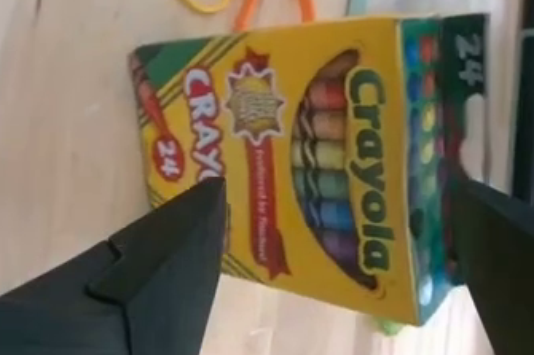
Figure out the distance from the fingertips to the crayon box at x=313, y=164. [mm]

About 19 mm.

